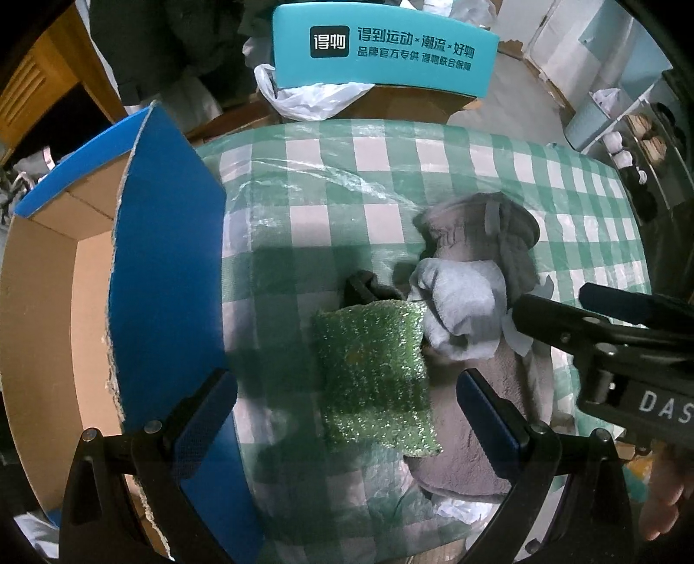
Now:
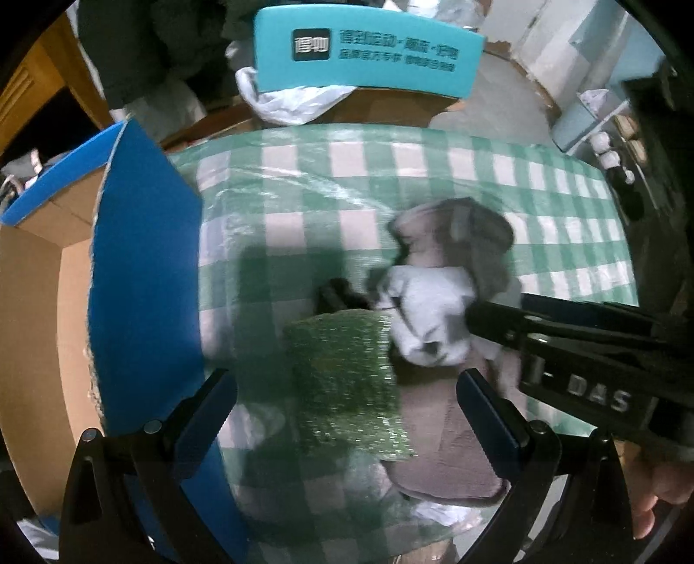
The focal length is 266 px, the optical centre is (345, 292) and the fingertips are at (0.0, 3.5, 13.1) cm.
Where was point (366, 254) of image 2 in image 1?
[392, 247]
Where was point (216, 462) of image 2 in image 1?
[234, 458]
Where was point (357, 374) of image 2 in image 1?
[389, 366]
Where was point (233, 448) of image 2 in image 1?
[252, 444]
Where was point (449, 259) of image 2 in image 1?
[477, 253]
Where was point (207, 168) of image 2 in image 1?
[230, 160]
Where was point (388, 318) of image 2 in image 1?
[422, 309]
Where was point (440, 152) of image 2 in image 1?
[461, 149]
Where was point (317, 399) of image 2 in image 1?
[345, 392]
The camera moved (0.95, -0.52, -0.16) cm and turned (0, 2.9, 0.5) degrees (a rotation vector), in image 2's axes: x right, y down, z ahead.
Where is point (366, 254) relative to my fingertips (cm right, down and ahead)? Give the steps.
Same point in image 1: (392, 247)
Lens distortion: small
Corrected for the turn = (392, 247) rotated by (0, -2.9, -0.5) degrees = (378, 247)
Parallax in x = 378 - 366 = 12 px
Pixels from centre = 378 - 345 = 33 px
Depth = (focal length * move right - pixels from centre * move ahead) / parallax = (266 * 0.95 - 33 * (-0.16)) / 12 = (252.7 - (-5.28)) / 12 = 257.98 / 12 = 21.5 cm
Right of the camera = (x - centre x) * depth / focal length = (366 - 345) * 21.5 / 266 = 1.7 cm
Down from the camera = (y - centre y) * depth / focal length = (254 - 292) * 21.5 / 266 = -3.1 cm
Offset = (right, down, depth) - fingertips = (1.7, -3.1, 21.5) - (0.0, 3.5, 13.1) = (1.7, -6.6, 8.4) cm
Between the fingers? no
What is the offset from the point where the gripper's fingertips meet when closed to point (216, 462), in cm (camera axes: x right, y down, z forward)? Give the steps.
Same point in image 1: (234, 458)
Lens distortion: too large to triangulate
Estimated depth: about 14.7 cm
Right of the camera: about -9.3 cm
Down from the camera: about 12.3 cm
Offset = (right, down, depth) - fingertips = (-9.3, 12.3, 14.7) - (0.0, 3.5, 13.1) = (-9.3, 8.8, 1.6) cm
Between the fingers? no
